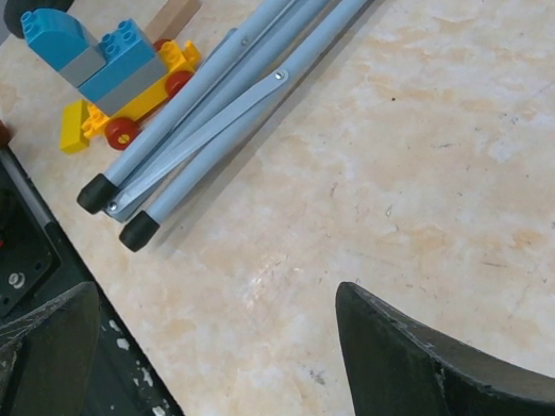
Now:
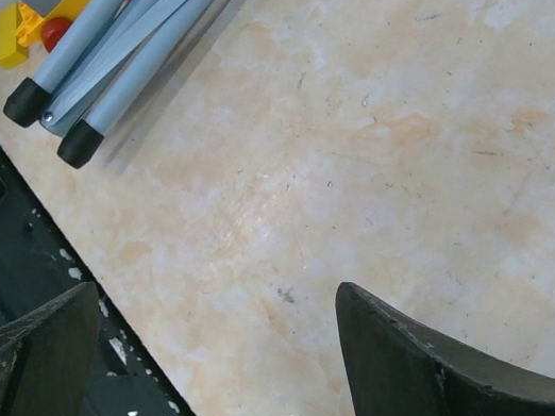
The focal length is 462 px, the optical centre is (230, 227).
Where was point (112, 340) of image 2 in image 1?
[155, 409]
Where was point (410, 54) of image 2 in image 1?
[427, 175]
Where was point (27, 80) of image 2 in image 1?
[99, 175]
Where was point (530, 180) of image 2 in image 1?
[529, 290]
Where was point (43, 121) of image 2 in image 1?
[107, 210]
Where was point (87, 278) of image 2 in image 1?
[134, 349]
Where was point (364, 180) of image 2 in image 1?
[387, 279]
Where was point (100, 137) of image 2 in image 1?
[156, 226]
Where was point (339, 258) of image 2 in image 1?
hidden
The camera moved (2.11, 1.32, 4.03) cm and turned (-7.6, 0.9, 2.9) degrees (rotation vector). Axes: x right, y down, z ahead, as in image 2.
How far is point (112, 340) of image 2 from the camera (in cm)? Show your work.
Match in image 1: (155, 409)
Lens distortion: small
Corrected for the turn = (155, 409) rotated by (7.6, -0.9, -2.9) degrees = (158, 345)
Disparity in x = 158 - 112 = 46 px
Pixels from centre = 158 - 230 = -72 px
Depth = (focal length · move right - pixels from centre · move ahead) / disparity = (462 · 2.11 - (-72) · 4.03) / 46 = (974.82 - (-290.16)) / 46 = 1264.98 / 46 = 27.5 cm
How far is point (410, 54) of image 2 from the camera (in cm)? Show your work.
Match in image 1: (427, 175)
Lens distortion: small
Corrected for the turn = (427, 175) rotated by (7.6, -0.9, -2.9) degrees = (419, 102)
Disparity in y = 102 - 54 = 48 px
Pixels from centre = 102 - 227 = -125 px
Depth = (focal length · move down - pixels from centre · move ahead) / disparity = (462 · 1.32 - (-125) · 4.03) / 48 = (609.84 - (-503.75)) / 48 = 1113.59 / 48 = 23.2 cm
